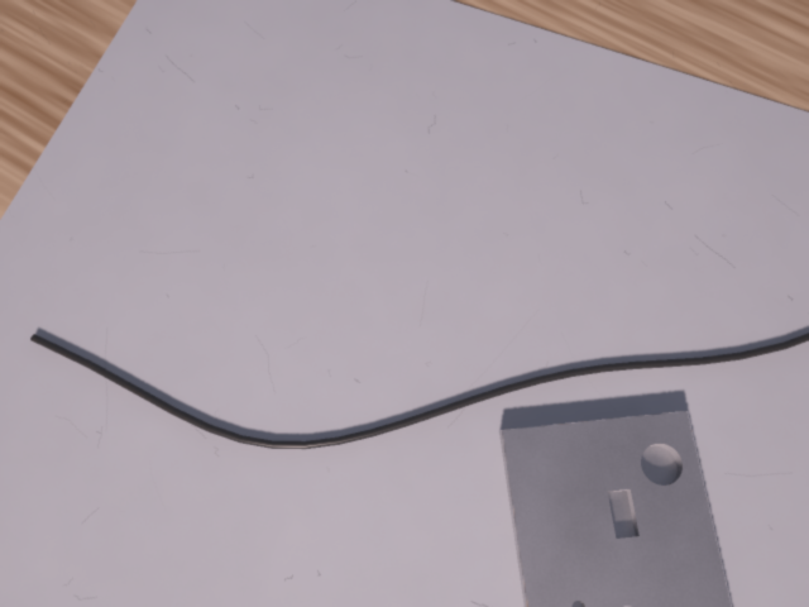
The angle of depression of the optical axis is 71°.
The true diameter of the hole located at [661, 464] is 1.7 cm.
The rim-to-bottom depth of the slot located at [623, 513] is 0.5 cm.
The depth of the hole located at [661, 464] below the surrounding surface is 0.6 cm.
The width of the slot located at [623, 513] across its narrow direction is 0.9 cm.
